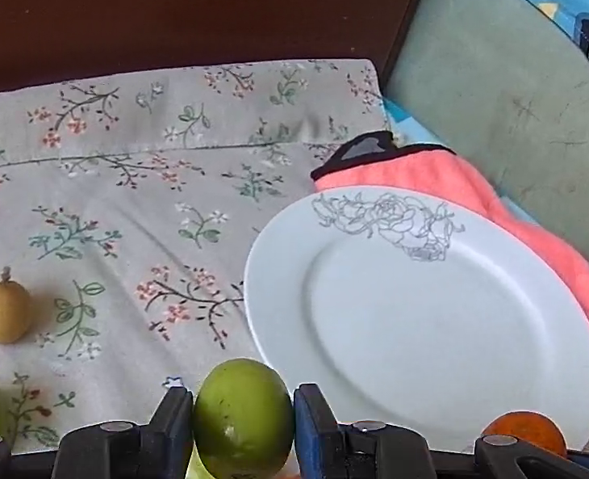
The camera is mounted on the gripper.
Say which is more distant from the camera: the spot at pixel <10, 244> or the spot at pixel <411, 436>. spot at pixel <10, 244>
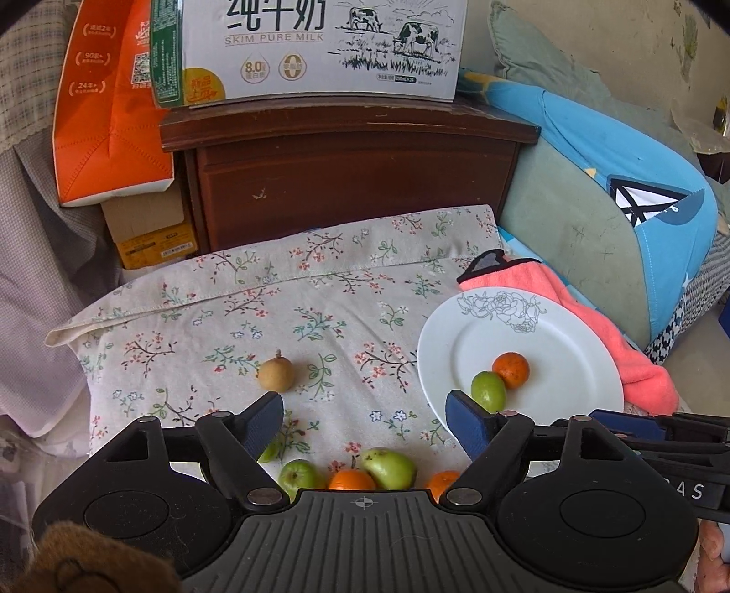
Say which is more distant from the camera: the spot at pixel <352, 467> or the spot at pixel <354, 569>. spot at pixel <352, 467>
